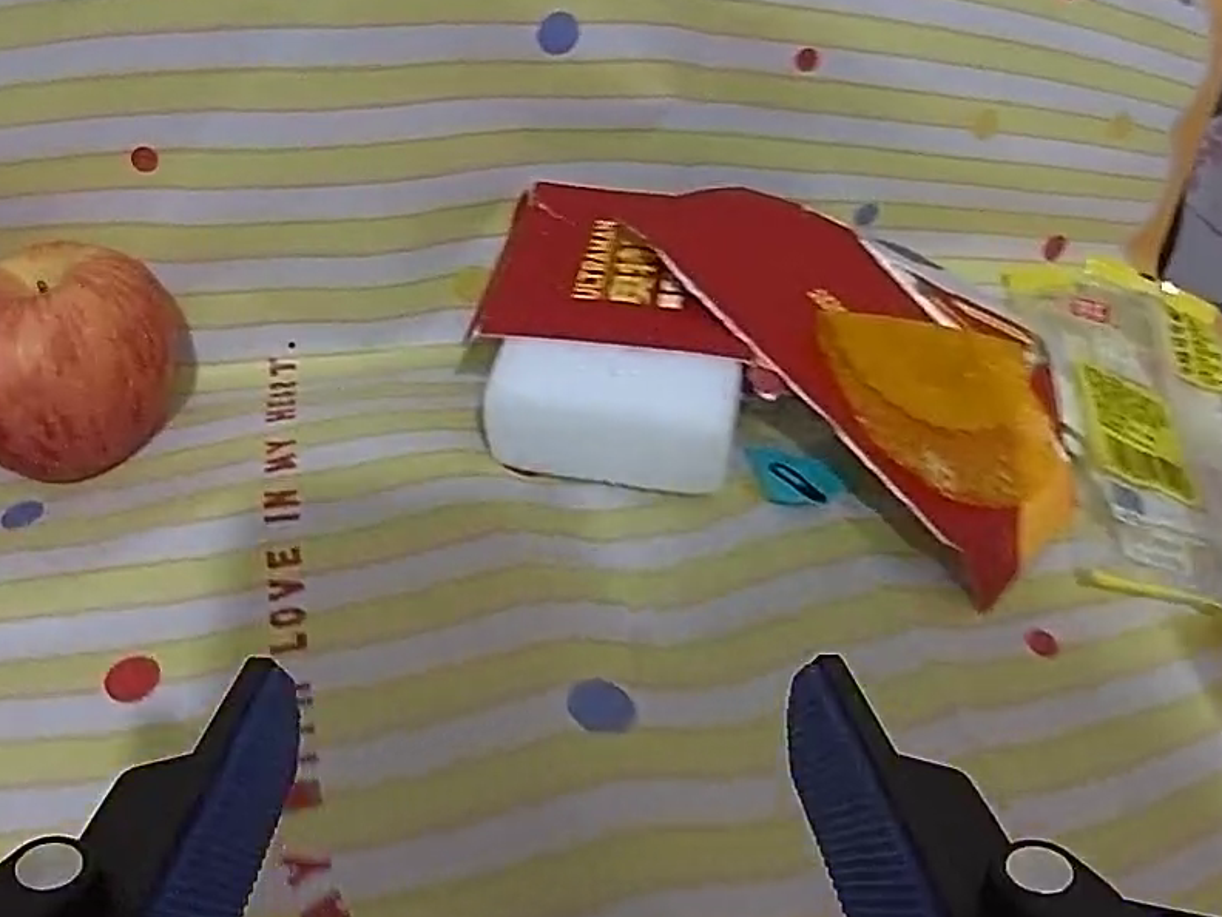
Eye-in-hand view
Compute the depth of the white rectangular foam-like block in camera coordinates. In centimeters, please. Roughly is fine. 26 cm
How much is the width of the white rectangular foam-like block? In centimeters, please. Roughly is fine. 4 cm
How long is the white rectangular foam-like block, as best you can tell? In centimeters, please. Roughly is fine. 7 cm
